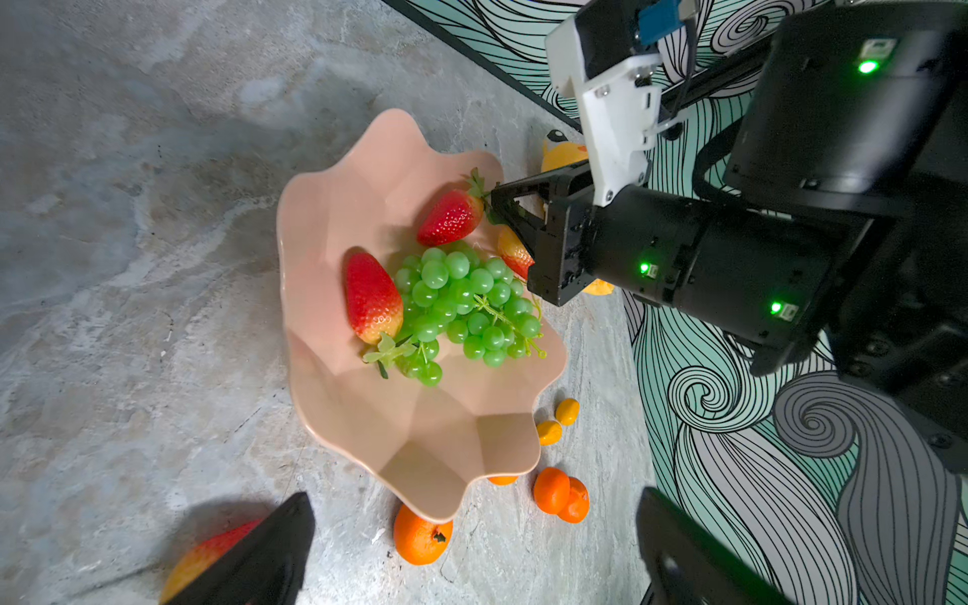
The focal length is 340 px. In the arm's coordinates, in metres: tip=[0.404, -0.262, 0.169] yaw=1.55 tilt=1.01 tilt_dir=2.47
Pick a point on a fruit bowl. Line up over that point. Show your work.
Fruit bowl: pixel (431, 437)
Where the gripper would land: (287, 459)
Error right in the picture ~ 0.086 m
Error up in the picture ~ 0.008 m
Picture right, in the arm's axes = (cos(yaw), sin(yaw)) = (cos(1.55), sin(1.55)) = (0.021, 1.000)
Picture up, in the arm's axes = (-sin(yaw), cos(yaw)) = (-1.000, 0.021)
Move = error right * picture right + error up * picture up = 0.086 * (0.021, 1.000) + 0.008 * (-1.000, 0.021) = (-0.006, 0.086) m
Goal = tip + move = (0.404, -0.262) + (-0.006, 0.086) = (0.398, -0.176) m
Distance to move = sqrt((-0.006)**2 + 0.086**2) = 0.086 m
Lined up to begin with (within 0.02 m)? 0.086 >= 0.02, so no
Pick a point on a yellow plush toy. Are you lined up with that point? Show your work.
Yellow plush toy: pixel (562, 152)
Where the gripper would land: (287, 459)
Error right in the picture ~ 0.260 m
Error up in the picture ~ 0.319 m
Picture right, in the arm's axes = (cos(yaw), sin(yaw)) = (cos(1.55), sin(1.55)) = (0.021, 1.000)
Picture up, in the arm's axes = (-sin(yaw), cos(yaw)) = (-1.000, 0.021)
Move = error right * picture right + error up * picture up = 0.260 * (0.021, 1.000) + 0.319 * (-1.000, 0.021) = (-0.314, 0.267) m
Goal = tip + move = (0.404, -0.262) + (-0.314, 0.267) = (0.090, 0.005) m
Distance to move = sqrt((-0.314)**2 + 0.267**2) = 0.412 m
Lined up (within 0.02 m)? 0.412 >= 0.02, so no
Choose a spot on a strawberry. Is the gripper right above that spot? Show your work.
Strawberry: pixel (455, 215)
Where the gripper would land: (287, 459)
Error right in the picture ~ 0.079 m
Error up in the picture ~ 0.159 m
Picture right, in the arm's axes = (cos(yaw), sin(yaw)) = (cos(1.55), sin(1.55)) = (0.021, 1.000)
Picture up, in the arm's axes = (-sin(yaw), cos(yaw)) = (-1.000, 0.021)
Move = error right * picture right + error up * picture up = 0.079 * (0.021, 1.000) + 0.159 * (-1.000, 0.021) = (-0.157, 0.082) m
Goal = tip + move = (0.404, -0.262) + (-0.157, 0.082) = (0.247, -0.180) m
Distance to move = sqrt((-0.157)**2 + 0.082**2) = 0.177 m
Lined up (within 0.02 m)? 0.177 >= 0.02, so no
